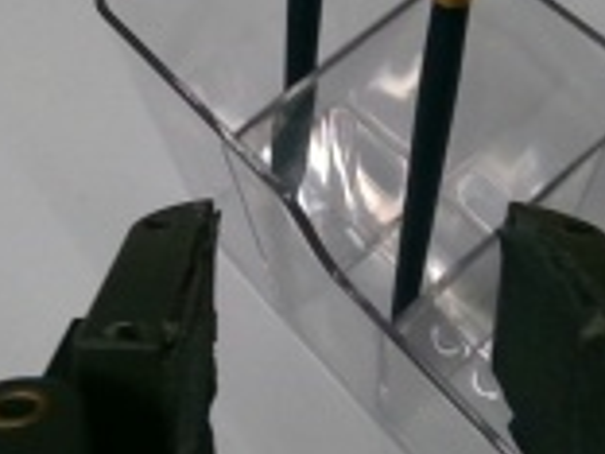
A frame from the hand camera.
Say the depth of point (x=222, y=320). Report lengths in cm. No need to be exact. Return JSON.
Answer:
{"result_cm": 24}
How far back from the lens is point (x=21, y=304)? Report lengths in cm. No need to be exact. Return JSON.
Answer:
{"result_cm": 25}
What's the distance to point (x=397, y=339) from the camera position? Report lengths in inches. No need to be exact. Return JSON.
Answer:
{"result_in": 6}
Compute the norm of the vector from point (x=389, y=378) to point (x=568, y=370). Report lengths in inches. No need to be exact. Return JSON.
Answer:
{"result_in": 3}
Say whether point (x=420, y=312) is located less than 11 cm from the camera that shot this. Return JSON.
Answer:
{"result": false}
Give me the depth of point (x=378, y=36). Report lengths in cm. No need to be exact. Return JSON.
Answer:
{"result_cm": 16}
